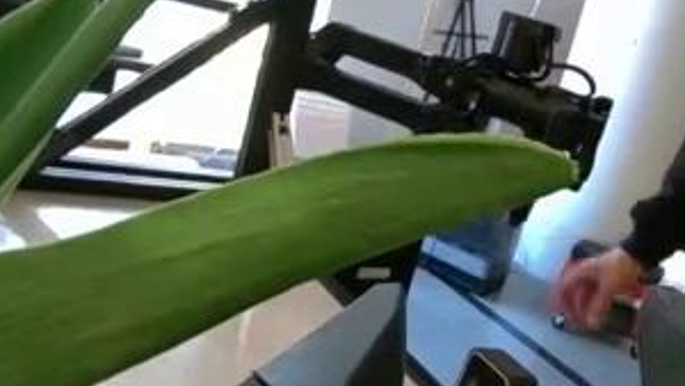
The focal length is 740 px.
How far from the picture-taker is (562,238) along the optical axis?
11.533ft

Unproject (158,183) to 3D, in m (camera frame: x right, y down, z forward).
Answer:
(-0.186, -0.010, 0.809)

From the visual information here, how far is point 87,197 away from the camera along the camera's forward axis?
2.477ft

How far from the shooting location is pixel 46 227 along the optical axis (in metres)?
0.661

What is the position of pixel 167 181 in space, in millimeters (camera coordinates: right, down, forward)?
(-181, -13, 826)

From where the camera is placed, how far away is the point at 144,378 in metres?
0.474

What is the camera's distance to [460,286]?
3542 millimetres

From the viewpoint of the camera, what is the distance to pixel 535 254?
11.924 ft

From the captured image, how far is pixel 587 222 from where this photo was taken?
3421 mm

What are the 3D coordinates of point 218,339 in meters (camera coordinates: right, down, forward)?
(-0.085, 0.103, 0.542)

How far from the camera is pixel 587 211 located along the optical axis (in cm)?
341.1

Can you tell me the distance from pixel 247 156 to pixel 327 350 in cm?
76.5

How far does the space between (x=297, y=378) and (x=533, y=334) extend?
3.238 metres

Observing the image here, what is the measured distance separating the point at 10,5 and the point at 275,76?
30.9cm

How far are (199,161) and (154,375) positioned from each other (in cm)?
44.3

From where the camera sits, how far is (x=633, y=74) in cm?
317.2
